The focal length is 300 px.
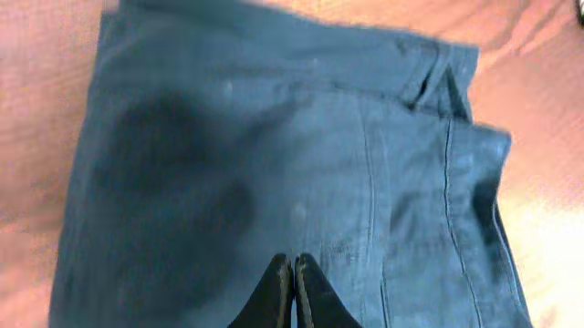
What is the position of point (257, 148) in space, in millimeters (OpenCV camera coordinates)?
(-23, -10, 190)

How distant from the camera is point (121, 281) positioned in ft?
0.49

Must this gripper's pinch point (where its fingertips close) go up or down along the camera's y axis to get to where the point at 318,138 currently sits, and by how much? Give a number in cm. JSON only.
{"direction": "up", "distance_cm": 5.2}

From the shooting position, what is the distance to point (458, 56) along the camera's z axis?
240 millimetres

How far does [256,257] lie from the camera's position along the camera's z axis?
0.561ft

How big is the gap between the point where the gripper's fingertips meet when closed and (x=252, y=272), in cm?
7.9

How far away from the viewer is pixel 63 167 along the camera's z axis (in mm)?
164

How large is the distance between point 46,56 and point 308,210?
7.17 inches

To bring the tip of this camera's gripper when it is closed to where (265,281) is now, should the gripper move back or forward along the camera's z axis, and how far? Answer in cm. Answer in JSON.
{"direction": "back", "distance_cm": 2.2}

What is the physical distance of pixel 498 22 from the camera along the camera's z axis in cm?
26.5

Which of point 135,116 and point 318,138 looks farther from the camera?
point 318,138

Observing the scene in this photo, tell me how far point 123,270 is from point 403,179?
186 mm

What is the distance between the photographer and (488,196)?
228mm

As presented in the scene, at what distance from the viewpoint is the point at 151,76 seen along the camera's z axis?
170 millimetres

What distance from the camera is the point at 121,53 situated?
0.558 ft

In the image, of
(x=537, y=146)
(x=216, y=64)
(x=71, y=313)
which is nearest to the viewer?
(x=71, y=313)

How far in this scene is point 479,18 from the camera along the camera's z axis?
260 millimetres

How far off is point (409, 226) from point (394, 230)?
0.01 meters

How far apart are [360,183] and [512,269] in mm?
134

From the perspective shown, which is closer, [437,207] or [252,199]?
[252,199]

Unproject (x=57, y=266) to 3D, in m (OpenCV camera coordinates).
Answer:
(-0.125, 0.054, 0.154)

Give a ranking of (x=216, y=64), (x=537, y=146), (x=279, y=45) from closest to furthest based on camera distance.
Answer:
(x=216, y=64) → (x=279, y=45) → (x=537, y=146)

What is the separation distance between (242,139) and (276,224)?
0.06 metres

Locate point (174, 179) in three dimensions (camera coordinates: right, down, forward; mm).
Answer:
(-67, 8, 166)

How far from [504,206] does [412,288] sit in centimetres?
10.1

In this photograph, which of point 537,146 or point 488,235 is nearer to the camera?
point 488,235

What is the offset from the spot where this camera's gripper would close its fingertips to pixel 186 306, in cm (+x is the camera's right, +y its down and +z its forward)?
(-5.5, 4.1, 5.9)
